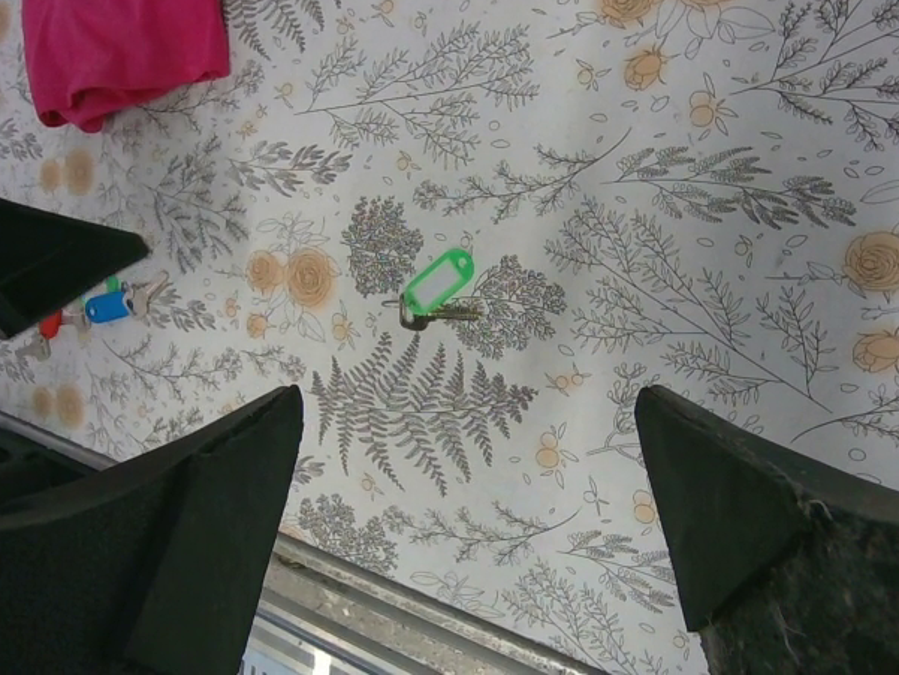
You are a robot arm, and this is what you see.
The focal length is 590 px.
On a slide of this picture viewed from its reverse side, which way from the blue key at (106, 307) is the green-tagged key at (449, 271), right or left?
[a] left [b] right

a

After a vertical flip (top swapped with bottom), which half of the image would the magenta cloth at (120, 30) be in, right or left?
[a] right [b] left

b

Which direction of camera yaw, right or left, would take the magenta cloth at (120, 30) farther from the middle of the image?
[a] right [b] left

a

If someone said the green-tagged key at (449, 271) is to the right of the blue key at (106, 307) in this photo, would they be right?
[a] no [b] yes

b

